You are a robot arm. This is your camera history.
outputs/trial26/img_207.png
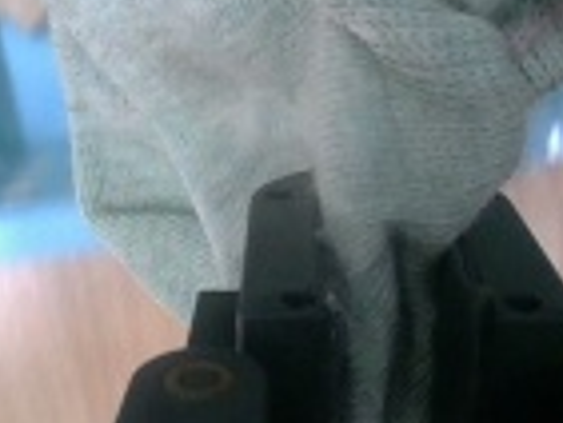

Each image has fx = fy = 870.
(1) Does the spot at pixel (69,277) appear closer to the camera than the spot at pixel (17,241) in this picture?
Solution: Nope
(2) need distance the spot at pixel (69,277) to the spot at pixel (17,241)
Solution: Roughly 8.6 cm in a straight line.
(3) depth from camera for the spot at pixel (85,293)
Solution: That's 26.5 cm.
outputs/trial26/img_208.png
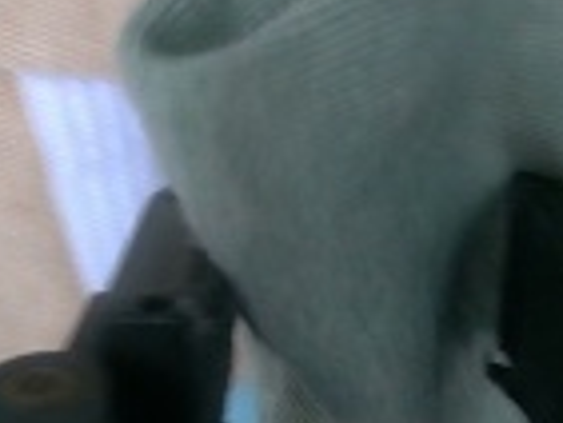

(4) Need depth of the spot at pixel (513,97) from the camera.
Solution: Estimated at 8.0 cm.
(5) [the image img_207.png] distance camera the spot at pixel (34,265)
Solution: It's about 26.2 cm away.
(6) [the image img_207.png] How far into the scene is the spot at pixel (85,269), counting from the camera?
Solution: It's roughly 26.4 cm from the lens.
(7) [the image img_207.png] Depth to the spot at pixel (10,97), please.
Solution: Depth: 24.9 cm.
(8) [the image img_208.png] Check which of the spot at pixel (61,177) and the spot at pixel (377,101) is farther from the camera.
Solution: Farther: the spot at pixel (61,177)
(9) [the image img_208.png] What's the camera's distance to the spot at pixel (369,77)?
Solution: That's 7.1 cm.
